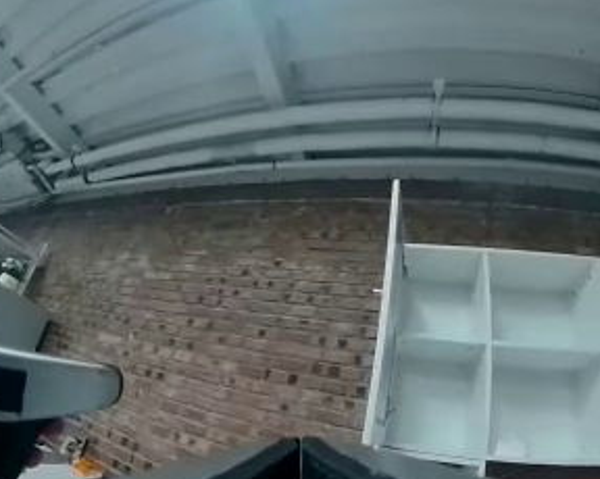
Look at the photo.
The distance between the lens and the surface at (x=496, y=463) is 0.778 m.
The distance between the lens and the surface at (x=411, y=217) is 1.447 m.
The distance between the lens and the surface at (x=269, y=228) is 1.638 m.
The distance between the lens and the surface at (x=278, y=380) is 1.158 m.
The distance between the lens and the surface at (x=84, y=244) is 2.047 m.
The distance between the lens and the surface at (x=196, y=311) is 1.448 m.
